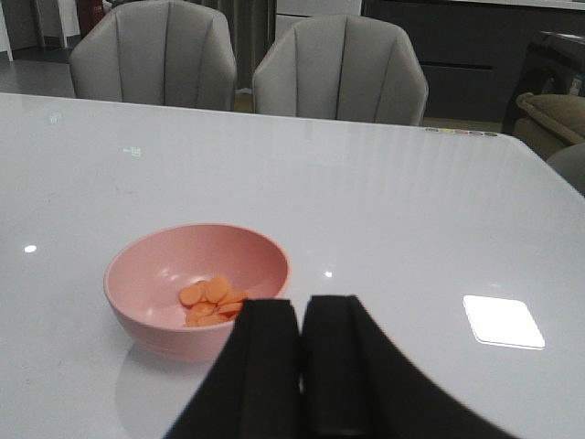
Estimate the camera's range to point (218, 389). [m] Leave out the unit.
0.078
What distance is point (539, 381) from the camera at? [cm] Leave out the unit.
33.1
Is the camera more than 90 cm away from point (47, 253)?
nope
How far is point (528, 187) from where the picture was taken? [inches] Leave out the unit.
25.6
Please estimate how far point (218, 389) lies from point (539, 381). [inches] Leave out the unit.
13.1
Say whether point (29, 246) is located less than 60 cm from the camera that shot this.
yep
